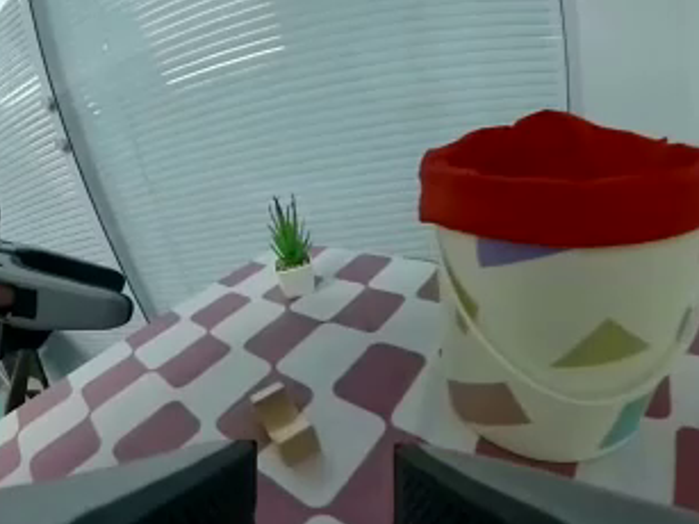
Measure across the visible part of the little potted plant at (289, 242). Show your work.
True size ≈ 12.5 cm
Edge pixels: (282, 205), (300, 294)
Size in pixels = √((300 − 282)² + (294 − 205)²) = 91 px
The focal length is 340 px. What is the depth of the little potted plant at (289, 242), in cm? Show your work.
Distance = focal length × true size ÷ size in pixels = 340 × 12.5 ÷ 91 = 46.7 cm
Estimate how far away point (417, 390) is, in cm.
29.0
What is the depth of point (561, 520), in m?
0.059
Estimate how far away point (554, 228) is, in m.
0.135
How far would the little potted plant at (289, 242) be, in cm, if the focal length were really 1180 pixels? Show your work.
Distance = focal length × true size ÷ size in pixels = 1180 × 12.5 ÷ 91 = 162.1 cm
